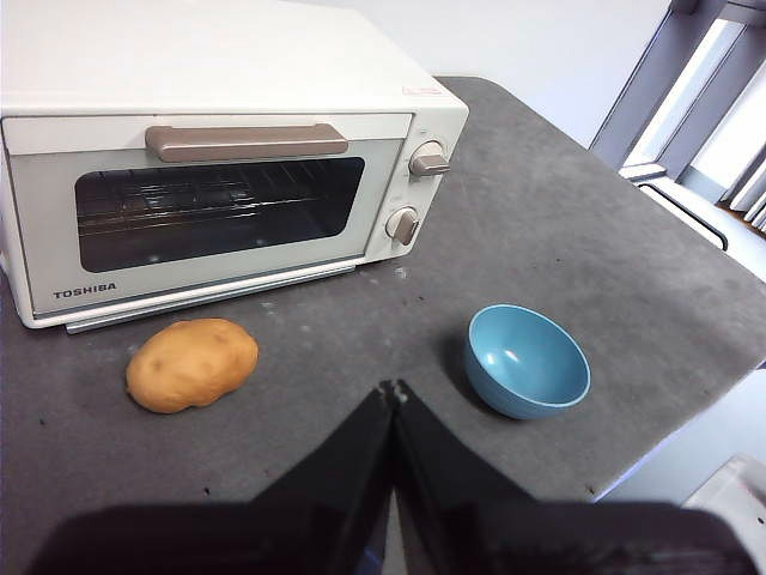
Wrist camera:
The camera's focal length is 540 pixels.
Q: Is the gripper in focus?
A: No, it's mostly blurry.
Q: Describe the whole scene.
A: A white Toshiba toaster oven with two knobs sits on a dark grey tabletop, with its door closed. In front of it lie an orange-brown potato and, to the right, a blue bowl tipped toward the camera. Dark gripper fingers reach in from the bottom edge, and a bright window area is visible at the upper right.
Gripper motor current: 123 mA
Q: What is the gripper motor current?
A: The gripper motor current is 123 mA.
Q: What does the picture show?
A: A robot gripper's view of a dark table holding a toaster oven, a potato and a blue bowl.
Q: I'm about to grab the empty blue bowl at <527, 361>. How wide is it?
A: 118 mm
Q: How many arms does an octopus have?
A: Eight arms.
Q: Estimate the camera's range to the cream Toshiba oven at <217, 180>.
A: 402 mm
